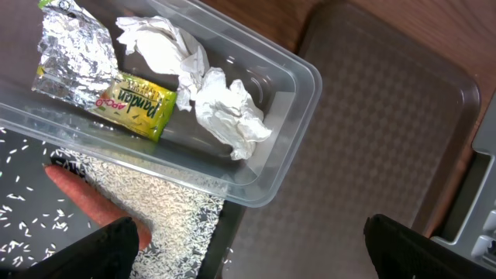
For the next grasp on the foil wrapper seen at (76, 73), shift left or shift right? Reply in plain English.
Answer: With respect to the fingers, the foil wrapper seen at (76, 73) is located on the left.
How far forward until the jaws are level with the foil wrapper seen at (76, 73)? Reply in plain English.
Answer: The axial distance from the jaws to the foil wrapper seen at (76, 73) is 17.2 cm.
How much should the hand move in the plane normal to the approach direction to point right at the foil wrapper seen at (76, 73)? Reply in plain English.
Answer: To center the foil wrapper seen at (76, 73) on the tool axis, the gripper moves 16.6 cm left and 2.4 cm up.
